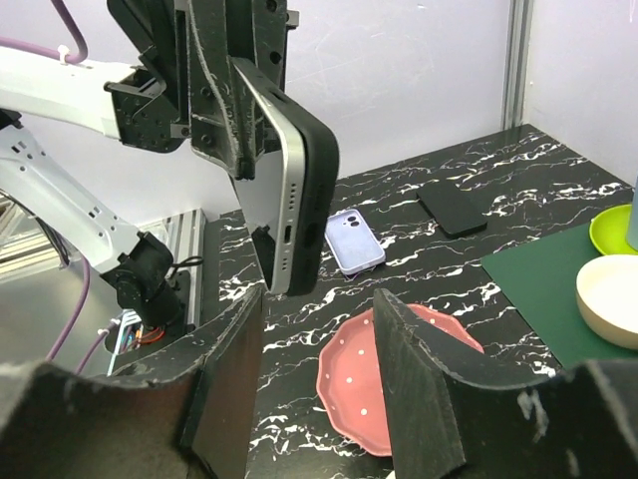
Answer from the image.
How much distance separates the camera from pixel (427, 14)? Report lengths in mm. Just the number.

716

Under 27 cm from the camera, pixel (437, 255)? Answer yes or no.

No

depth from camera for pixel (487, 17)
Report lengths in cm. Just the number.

73.9

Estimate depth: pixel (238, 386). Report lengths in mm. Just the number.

102

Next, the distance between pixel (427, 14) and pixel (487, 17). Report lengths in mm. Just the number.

126

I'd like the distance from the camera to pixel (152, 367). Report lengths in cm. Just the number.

7.5

